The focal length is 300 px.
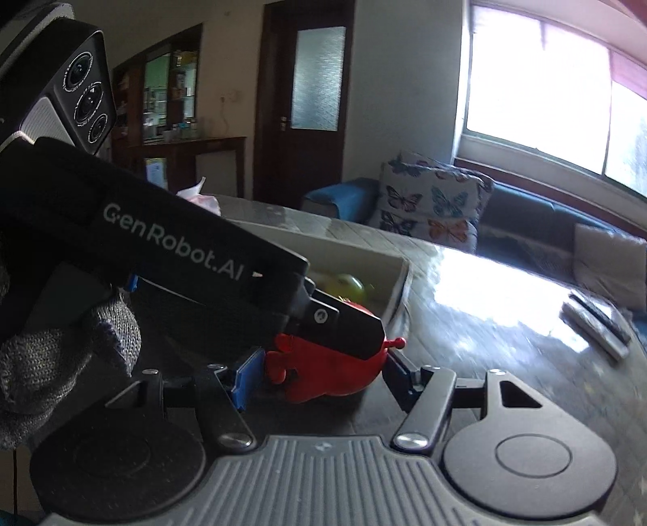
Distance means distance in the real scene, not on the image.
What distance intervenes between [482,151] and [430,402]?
257.9 centimetres

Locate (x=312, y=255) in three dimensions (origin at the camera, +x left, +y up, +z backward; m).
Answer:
(0.014, 0.037, -0.395)

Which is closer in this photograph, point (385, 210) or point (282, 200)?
point (385, 210)

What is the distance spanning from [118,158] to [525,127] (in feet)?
16.611

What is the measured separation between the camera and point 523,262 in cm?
141.3

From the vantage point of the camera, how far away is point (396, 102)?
5.666 ft

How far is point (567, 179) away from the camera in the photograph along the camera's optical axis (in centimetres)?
173.8

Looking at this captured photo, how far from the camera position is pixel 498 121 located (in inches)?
77.42

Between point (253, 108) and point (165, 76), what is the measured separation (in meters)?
2.324

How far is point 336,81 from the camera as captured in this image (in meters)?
2.118

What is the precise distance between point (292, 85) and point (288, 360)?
2.742 m

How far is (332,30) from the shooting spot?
73.01 inches

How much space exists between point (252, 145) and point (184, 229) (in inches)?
104.05

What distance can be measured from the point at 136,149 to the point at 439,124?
2.400 m

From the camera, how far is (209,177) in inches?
106.54

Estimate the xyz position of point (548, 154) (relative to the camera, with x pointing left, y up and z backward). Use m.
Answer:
(-1.898, 1.089, -1.830)

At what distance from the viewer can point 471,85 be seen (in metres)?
1.940

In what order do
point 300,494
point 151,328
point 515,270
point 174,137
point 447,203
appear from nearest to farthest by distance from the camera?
point 300,494 < point 151,328 < point 515,270 < point 447,203 < point 174,137

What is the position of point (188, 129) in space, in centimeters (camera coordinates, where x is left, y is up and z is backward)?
(124.4, 142.7, -231.8)

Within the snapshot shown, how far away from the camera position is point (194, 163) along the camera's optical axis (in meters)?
2.677

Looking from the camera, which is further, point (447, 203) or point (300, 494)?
point (447, 203)

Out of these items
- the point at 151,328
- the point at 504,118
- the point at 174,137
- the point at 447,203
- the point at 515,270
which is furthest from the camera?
the point at 174,137

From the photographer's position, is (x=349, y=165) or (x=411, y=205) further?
(x=349, y=165)
